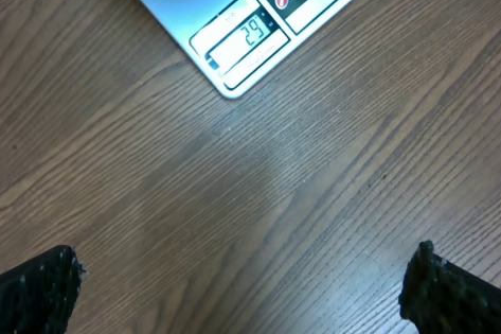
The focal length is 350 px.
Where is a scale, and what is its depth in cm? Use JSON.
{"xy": [239, 15], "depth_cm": 28.6}
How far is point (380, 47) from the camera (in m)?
0.308
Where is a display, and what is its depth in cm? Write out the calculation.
Pixel: (253, 31)
Edges: (216, 63), (264, 21)
Span in pixels = √((264 − 216)² + (63 − 21)²) = 64 px
Actual span ≈ 5.3 cm
Depth = focal length × actual span ÷ span in pixels = 350 × 5.3 ÷ 64 = 29.0 cm
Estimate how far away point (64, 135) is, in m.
0.302
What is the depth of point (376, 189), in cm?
30.5
